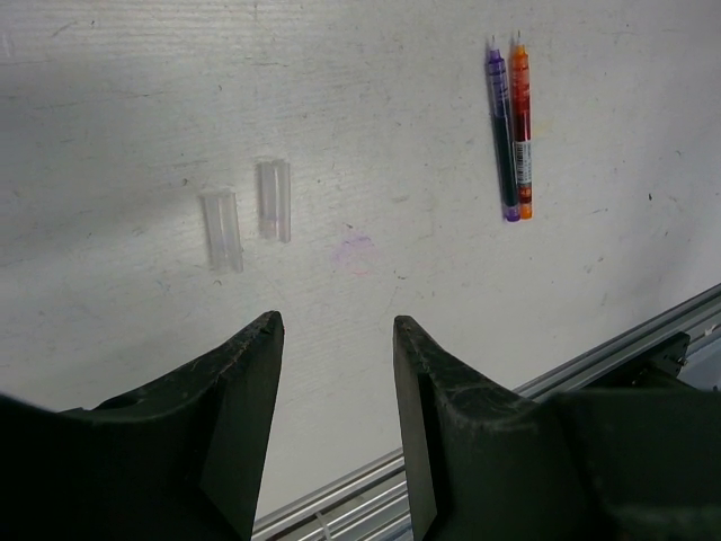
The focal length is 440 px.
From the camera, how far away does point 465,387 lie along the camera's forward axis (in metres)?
0.085

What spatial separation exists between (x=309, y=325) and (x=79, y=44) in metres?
0.177

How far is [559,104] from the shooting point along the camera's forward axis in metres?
0.304

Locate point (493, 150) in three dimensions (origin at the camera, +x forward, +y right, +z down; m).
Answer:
(0.291, 0.094, -0.082)

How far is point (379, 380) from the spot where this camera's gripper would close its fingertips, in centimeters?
18.3

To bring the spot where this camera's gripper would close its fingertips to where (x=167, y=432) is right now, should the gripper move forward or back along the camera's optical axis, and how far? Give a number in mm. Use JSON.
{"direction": "back", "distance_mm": 86}

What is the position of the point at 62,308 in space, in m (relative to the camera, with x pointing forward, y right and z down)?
(0.203, -0.134, 0.015)

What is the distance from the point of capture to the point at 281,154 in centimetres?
22.5

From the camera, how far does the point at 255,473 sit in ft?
0.380

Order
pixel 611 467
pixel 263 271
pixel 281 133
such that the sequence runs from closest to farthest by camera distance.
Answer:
pixel 611 467, pixel 281 133, pixel 263 271

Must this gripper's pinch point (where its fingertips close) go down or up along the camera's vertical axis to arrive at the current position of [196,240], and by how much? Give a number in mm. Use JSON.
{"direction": "up", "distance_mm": 34}

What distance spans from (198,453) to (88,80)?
0.168 metres

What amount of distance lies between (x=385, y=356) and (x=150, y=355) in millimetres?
155

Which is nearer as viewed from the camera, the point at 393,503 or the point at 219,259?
the point at 219,259

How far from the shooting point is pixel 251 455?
113 mm

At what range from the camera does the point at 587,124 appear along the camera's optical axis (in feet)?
1.068

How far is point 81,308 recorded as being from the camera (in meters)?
0.207

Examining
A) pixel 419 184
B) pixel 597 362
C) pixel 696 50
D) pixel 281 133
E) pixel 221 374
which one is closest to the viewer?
pixel 221 374

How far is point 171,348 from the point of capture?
0.236 m

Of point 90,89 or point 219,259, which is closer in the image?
point 90,89

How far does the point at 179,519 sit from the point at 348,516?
34.0 cm

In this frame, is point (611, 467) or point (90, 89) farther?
point (90, 89)

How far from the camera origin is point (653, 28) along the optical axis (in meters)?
0.321

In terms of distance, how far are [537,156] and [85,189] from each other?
0.281 m

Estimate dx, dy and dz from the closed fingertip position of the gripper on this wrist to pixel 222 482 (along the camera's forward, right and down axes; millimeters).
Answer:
(-61, -21, 25)

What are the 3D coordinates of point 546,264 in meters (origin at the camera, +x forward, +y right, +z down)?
(0.364, 0.161, -0.009)

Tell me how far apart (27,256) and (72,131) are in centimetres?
5.7
